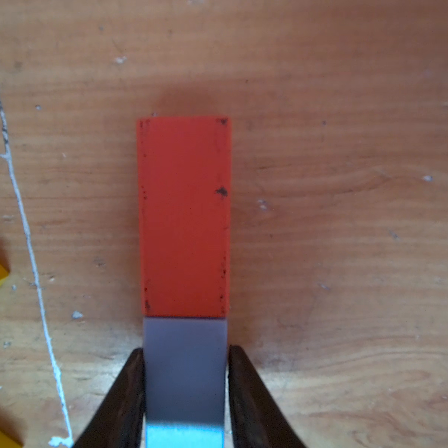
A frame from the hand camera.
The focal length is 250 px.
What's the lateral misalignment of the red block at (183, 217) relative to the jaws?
Left by 0.2 centimetres
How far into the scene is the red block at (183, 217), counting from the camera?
7.8 centimetres
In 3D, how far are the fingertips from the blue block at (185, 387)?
1.2 centimetres
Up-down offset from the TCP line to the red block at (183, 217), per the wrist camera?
Up by 5.3 centimetres
